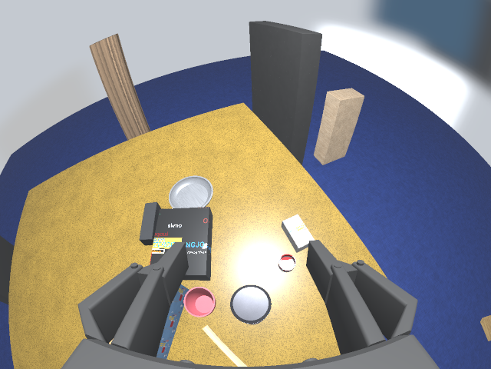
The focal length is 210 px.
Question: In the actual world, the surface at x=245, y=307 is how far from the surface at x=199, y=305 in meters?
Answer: 0.160

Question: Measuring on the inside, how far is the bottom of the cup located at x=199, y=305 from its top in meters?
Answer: 0.038

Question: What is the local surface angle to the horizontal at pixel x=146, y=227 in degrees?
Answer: 0

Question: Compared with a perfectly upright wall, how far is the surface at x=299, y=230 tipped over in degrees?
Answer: 90

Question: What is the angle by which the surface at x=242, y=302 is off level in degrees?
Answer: 0

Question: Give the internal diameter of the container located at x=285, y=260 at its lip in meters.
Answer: 0.031

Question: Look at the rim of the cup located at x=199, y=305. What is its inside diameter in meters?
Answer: 0.051

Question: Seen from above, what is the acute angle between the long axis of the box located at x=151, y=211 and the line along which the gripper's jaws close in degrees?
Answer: 83

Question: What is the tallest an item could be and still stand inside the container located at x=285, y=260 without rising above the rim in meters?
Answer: 0.011

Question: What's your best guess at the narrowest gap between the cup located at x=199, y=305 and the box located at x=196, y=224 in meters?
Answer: 0.022

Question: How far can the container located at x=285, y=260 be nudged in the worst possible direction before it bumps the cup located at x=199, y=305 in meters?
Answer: 0.137

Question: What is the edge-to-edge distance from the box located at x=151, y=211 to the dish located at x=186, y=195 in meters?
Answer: 0.027

